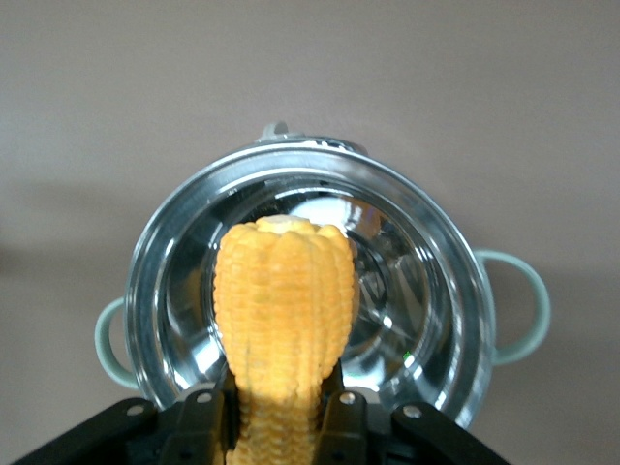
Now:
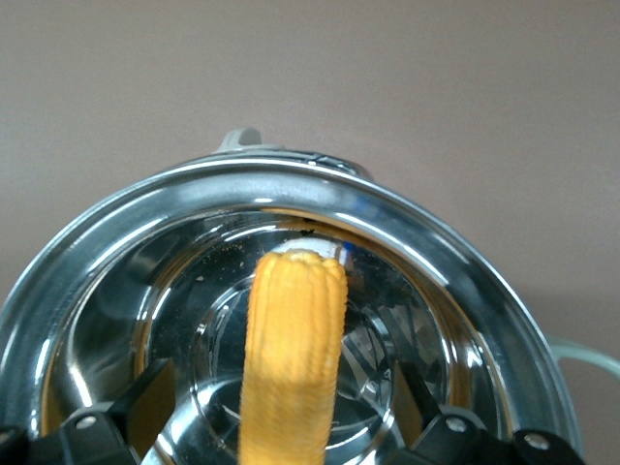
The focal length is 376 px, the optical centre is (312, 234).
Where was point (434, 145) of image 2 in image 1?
[417, 123]
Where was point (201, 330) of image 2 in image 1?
hidden
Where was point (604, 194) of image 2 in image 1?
[548, 154]
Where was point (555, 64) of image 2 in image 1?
[509, 54]
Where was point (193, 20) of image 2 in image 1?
[227, 35]
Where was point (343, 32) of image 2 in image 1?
[344, 38]
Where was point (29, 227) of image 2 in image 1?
[113, 203]
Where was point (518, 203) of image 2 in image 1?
[483, 165]
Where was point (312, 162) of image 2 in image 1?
[323, 145]
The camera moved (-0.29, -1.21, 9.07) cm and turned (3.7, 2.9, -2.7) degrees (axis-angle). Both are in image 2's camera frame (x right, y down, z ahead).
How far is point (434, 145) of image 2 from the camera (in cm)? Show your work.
Match in image 1: (417, 123)
Lens distortion: small
With the camera's turn undone = (417, 123) rotated by (-3.7, -2.9, 2.7) degrees = (400, 155)
Parallax in x = 400 - 434 = -34 px
Pixels from centre = 400 - 312 = 88 px
Depth = (focal length · move right - pixels from centre · move ahead) / parallax = (376 · (-0.29) - 88 · 9.07) / (-34) = (-109.04 - 798.16) / (-34) = -907.2 / (-34) = 26.7 cm
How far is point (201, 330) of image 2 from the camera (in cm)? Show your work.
Match in image 1: hidden, so can't triangulate
Estimated depth ≈ 21.9 cm
